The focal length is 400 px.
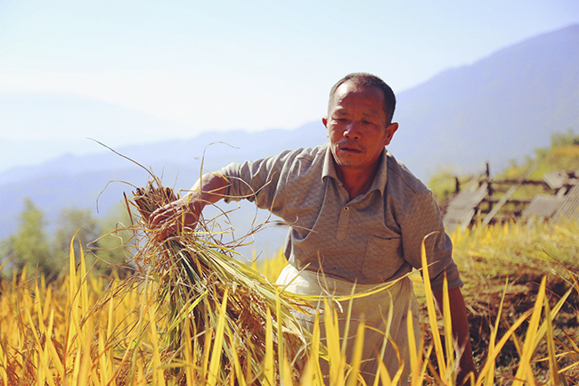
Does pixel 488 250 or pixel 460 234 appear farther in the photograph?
pixel 460 234

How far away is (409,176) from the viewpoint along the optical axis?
1705mm

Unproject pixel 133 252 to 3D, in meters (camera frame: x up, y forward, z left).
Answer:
(-0.21, 1.39, 0.54)

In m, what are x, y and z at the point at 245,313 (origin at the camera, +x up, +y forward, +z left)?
(-0.35, 1.16, 0.13)

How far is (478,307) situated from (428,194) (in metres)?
1.83

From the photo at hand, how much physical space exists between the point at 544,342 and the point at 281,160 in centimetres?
238

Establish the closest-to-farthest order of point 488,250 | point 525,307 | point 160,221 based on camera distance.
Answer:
point 160,221
point 525,307
point 488,250

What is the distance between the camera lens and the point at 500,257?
371 centimetres

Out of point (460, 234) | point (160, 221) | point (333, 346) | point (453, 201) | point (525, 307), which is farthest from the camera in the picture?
point (453, 201)

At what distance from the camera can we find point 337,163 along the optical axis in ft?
5.64

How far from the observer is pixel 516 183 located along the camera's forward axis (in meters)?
9.28

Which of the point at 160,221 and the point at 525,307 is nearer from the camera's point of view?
the point at 160,221

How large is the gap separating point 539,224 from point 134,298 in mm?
4920

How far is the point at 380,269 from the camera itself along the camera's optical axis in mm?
1715

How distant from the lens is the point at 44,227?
11.3 m

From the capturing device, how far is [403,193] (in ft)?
5.43

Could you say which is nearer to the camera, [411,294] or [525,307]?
[411,294]

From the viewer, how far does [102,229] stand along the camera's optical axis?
424 inches

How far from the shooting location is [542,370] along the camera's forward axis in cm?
247

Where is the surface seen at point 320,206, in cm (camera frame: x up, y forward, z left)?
(-6, 173, -13)

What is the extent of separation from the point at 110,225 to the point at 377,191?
36.6ft

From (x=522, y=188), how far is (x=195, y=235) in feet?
62.1

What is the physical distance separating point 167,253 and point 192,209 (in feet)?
0.58
